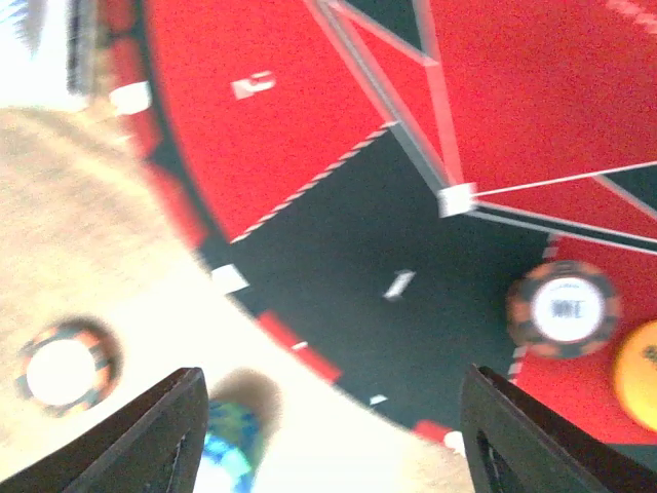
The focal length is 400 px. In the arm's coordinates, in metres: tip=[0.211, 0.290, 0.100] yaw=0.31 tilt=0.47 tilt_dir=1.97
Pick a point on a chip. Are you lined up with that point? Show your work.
Chip: at (565, 307)
Where the gripper would land: (340, 330)
Error right in the image: about 0.091 m
Error up in the image: about 0.013 m
Image right, in the arm's axes = (cos(yaw), sin(yaw)) = (cos(0.31), sin(0.31)) = (0.952, 0.305)
Image up, in the arm's axes = (-sin(yaw), cos(yaw)) = (-0.305, 0.952)
Move = error right * image right + error up * image up = 0.091 * (0.952, 0.305) + 0.013 * (-0.305, 0.952) = (0.083, 0.040) m
Goal = tip + move = (0.211, 0.290) + (0.083, 0.040) = (0.294, 0.330) m
Distance to move = sqrt(0.083^2 + 0.040^2) = 0.092 m
Lined up (within 0.02 m)? 0.092 >= 0.02, so no
